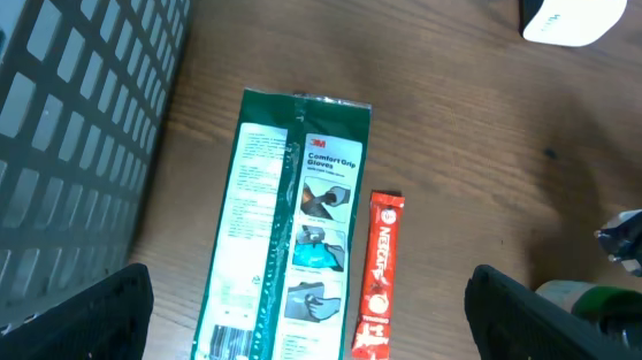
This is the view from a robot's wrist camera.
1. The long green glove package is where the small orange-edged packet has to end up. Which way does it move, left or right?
left
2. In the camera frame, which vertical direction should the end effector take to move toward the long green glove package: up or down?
down
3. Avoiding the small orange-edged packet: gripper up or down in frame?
up
